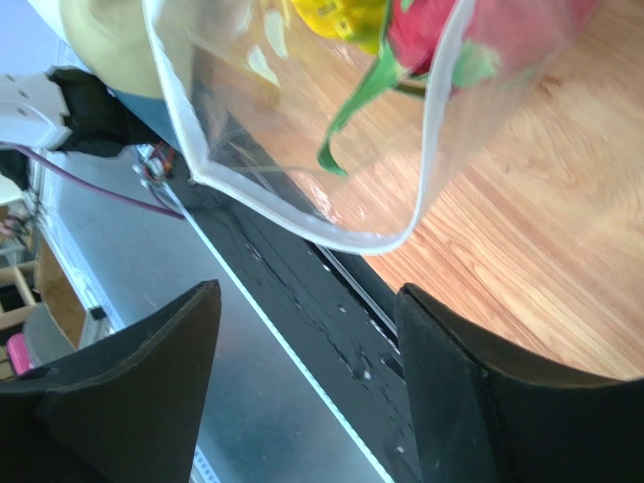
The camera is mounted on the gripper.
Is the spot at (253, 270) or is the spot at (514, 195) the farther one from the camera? the spot at (253, 270)
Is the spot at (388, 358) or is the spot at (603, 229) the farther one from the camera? the spot at (388, 358)
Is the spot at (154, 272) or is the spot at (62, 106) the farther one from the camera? the spot at (154, 272)
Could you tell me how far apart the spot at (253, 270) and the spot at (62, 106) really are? about 26.2 centimeters
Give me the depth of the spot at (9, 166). about 97.7 centimeters
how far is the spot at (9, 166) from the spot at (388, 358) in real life about 101.4 centimeters
